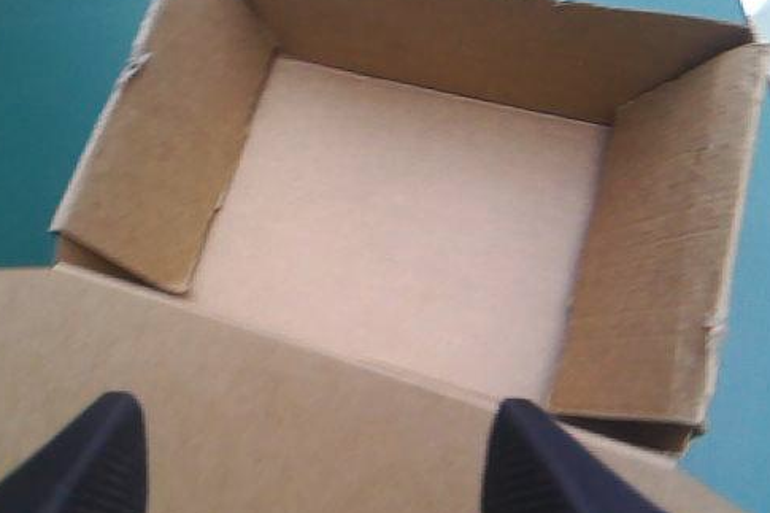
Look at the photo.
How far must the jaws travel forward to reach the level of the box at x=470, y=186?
33.2 cm along the approach axis.

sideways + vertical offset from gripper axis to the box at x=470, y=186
Shift 9.2 cm right and 5.6 cm down.

